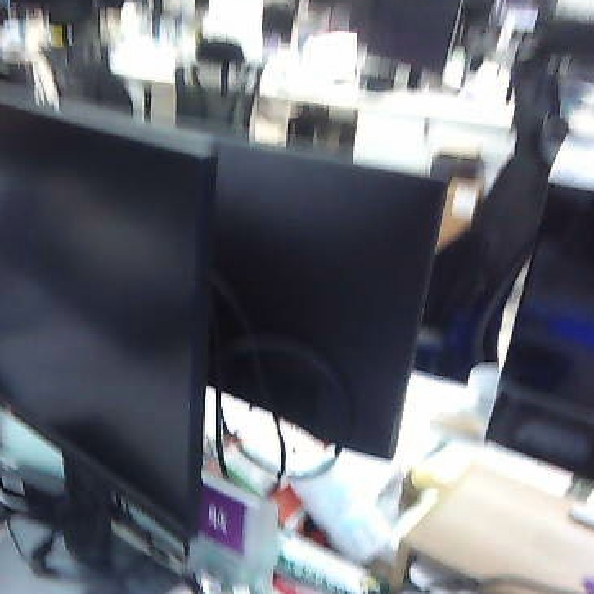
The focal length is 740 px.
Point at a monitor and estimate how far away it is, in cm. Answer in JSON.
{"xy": [324, 241], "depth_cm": 78.2}
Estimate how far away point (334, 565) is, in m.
0.889
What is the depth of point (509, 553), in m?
0.794
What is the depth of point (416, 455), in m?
1.013
